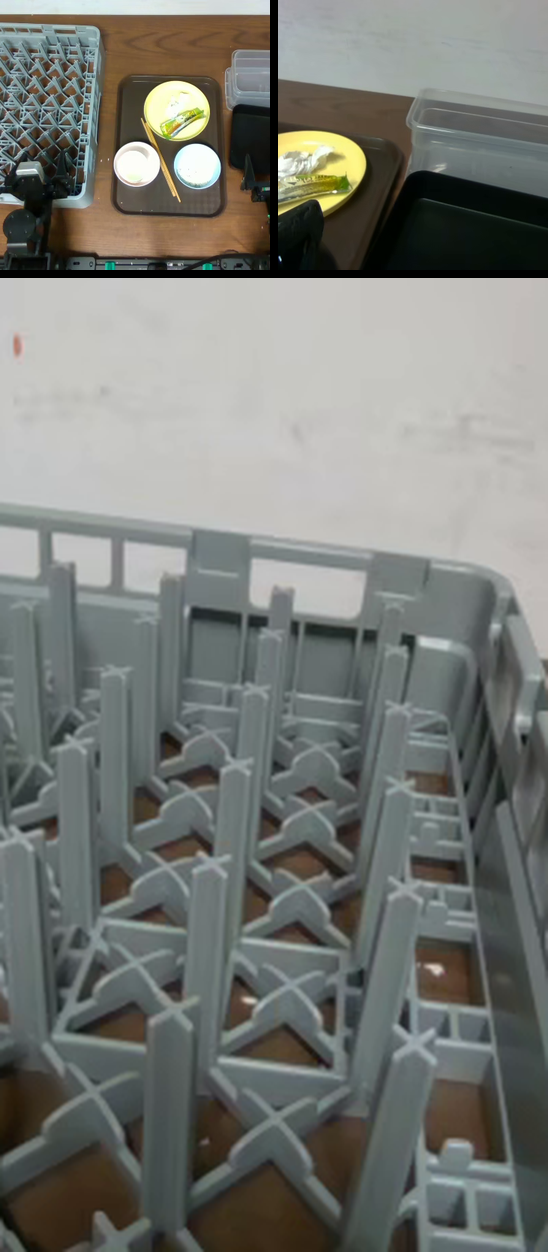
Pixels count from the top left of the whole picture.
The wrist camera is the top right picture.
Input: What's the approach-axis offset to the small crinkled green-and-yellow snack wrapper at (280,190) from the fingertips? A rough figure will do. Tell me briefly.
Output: I'd say 15 centimeters.
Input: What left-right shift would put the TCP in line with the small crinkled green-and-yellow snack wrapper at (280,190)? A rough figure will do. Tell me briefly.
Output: Looks like 18 centimeters to the left.
